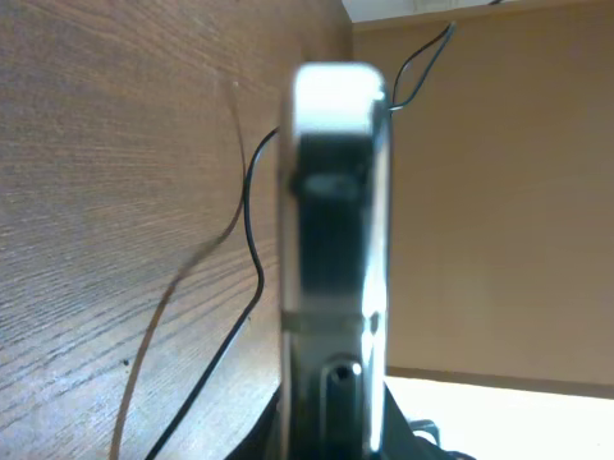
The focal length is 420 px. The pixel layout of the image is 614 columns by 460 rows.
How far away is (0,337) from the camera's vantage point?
0.522ft

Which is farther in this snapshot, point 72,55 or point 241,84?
point 241,84

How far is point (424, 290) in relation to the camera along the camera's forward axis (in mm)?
953

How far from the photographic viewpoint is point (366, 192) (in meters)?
0.055

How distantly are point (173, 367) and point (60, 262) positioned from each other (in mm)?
104

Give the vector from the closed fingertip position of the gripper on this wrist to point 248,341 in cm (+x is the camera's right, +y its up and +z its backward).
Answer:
(-5.7, -6.2, -26.8)

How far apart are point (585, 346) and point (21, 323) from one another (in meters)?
1.031

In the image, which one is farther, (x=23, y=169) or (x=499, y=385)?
(x=499, y=385)

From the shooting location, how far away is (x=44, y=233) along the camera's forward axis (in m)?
0.177

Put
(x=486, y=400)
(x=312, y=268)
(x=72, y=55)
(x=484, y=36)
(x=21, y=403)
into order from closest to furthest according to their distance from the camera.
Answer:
(x=312, y=268) → (x=21, y=403) → (x=72, y=55) → (x=484, y=36) → (x=486, y=400)

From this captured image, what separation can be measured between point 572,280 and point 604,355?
0.187 meters

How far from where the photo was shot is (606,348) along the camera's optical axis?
85.1cm

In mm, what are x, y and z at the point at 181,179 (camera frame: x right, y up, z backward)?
(-79, 32, -271)

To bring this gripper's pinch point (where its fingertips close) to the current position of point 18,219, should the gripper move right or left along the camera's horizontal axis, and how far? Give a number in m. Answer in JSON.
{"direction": "left", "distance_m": 0.117}

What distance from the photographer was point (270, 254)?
416 millimetres

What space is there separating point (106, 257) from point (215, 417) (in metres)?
0.158

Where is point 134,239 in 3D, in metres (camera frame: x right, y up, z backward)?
(-0.091, -0.005, -0.229)

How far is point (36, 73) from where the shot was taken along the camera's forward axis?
0.577 feet

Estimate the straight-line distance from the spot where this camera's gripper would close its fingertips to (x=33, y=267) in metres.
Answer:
0.140

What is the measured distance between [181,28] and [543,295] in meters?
0.894

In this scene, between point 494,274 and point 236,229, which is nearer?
point 236,229

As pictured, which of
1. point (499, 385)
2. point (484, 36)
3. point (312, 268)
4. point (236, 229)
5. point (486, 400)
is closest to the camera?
point (312, 268)

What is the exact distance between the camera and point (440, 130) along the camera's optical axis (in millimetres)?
894

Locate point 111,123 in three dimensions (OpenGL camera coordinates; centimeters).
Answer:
(-9.7, 5.3, -21.5)

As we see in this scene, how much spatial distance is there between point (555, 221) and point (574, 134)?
0.607 feet

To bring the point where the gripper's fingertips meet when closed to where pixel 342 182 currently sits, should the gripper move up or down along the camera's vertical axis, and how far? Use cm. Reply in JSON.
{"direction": "up", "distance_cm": 4.0}

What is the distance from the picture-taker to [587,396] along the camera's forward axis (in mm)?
866
